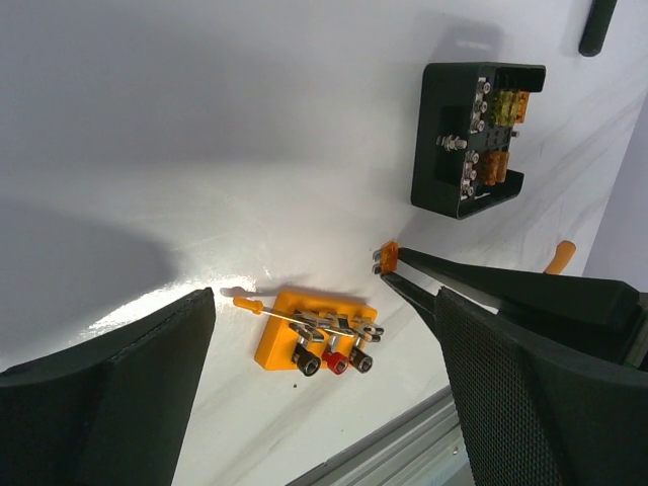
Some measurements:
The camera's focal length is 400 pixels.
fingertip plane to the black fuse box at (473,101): 5 in
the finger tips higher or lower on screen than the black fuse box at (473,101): lower
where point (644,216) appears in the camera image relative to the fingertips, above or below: above
